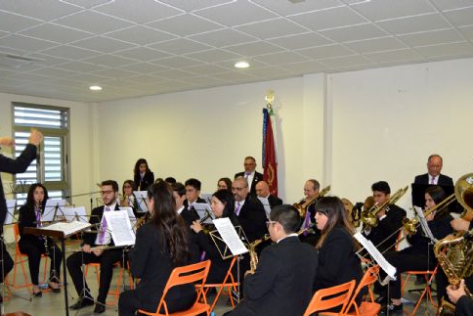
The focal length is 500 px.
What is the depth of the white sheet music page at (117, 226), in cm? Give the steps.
Opposite edges: (114, 210), (126, 246)
Actual span ≈ 29.6 cm
Apparent span = √((126 − 114)² + (246 − 210)²) = 38 px
Distance = focal length × actual span / apparent span = 500 × 29.6 / 38 = 389.5 cm
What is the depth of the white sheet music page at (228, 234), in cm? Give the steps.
Opposite edges: (219, 218), (241, 254)
Actual span ≈ 32.7 cm
Apparent span = √((241 − 219)² + (254 − 218)²) = 42 px
Distance = focal length × actual span / apparent span = 500 × 32.7 / 42 = 389.3 cm
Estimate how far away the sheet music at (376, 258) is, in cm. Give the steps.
Opposite edges: (358, 231), (395, 280)
Actual span ≈ 34.3 cm
Apparent span = √((395 − 358)² + (280 − 231)²) = 61 px
Distance = focal length × actual span / apparent span = 500 × 34.3 / 61 = 281.1 cm
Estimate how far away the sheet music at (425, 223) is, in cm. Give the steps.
Opposite edges: (415, 206), (433, 243)
Actual span ≈ 36.7 cm
Apparent span = √((433 − 415)² + (243 − 206)²) = 41 px
Distance = focal length × actual span / apparent span = 500 × 36.7 / 41 = 447.6 cm
